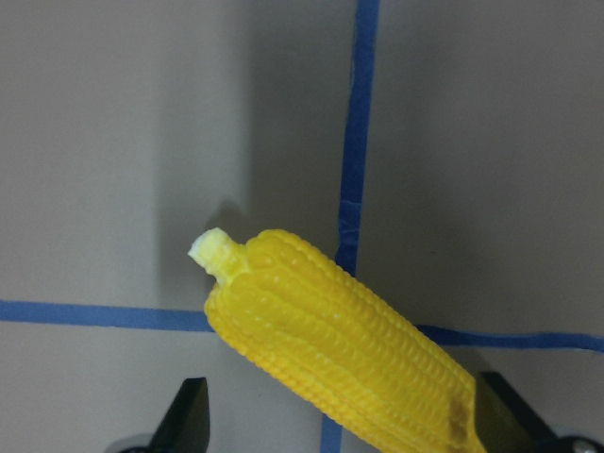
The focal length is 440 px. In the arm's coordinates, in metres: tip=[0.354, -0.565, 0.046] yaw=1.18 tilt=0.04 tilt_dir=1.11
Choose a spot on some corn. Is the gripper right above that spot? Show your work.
Corn: pixel (340, 340)
Spot straight below the gripper: (336, 377)
Error right in the image: about 0.002 m
Error up in the image: about 0.015 m
Image right, in the arm's axes = (cos(yaw), sin(yaw)) = (cos(1.18), sin(1.18)) = (0.381, 0.925)
Image up, in the arm's axes = (-sin(yaw), cos(yaw)) = (-0.925, 0.381)
Move = error right * image right + error up * image up = 0.002 * (0.381, 0.925) + 0.015 * (-0.925, 0.381) = (-0.013, 0.008) m
Target = tip + move = (0.354, -0.565) + (-0.013, 0.008) = (0.341, -0.557) m
Distance to move = sqrt((-0.013)^2 + 0.008^2) = 0.015 m
Lined up (within 0.02 m)? 0.015 < 0.02, so yes
